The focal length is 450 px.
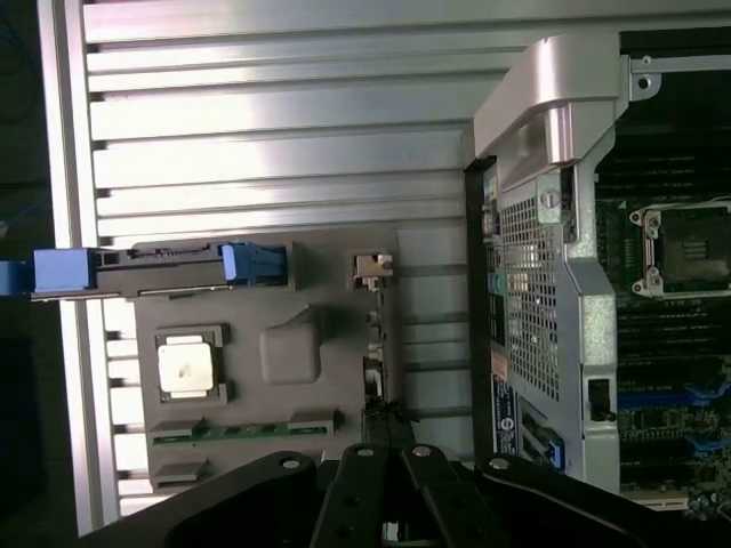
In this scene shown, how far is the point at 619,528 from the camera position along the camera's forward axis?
7.7cm

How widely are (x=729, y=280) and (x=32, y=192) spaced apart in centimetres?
149.5

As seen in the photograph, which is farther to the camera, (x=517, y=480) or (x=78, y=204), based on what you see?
(x=78, y=204)

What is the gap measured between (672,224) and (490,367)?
182mm

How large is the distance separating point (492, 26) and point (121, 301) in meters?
0.383

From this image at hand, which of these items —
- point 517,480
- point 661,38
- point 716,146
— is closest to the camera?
point 517,480

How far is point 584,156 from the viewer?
21.2 centimetres

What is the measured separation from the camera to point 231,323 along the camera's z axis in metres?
0.370

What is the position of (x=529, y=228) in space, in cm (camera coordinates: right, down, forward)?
(9.8, -3.0, 26.6)

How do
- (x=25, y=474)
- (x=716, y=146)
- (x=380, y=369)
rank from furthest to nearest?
(x=25, y=474)
(x=716, y=146)
(x=380, y=369)

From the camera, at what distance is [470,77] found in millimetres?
367

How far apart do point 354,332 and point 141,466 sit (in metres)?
0.216

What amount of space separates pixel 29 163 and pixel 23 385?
2.010ft

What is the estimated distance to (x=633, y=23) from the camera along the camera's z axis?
362 mm

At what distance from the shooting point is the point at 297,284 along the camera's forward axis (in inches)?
13.46

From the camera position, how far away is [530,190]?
0.260 m

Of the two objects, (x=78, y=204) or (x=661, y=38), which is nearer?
(x=661, y=38)

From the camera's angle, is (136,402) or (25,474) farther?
(25,474)

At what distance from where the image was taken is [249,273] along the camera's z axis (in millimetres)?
227

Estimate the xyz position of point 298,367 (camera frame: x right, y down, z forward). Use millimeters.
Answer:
(-34, 45, 230)

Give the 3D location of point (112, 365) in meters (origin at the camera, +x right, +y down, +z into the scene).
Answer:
(-0.213, 0.073, 0.377)

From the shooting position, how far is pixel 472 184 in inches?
13.96

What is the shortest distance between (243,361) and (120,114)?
23.1 cm
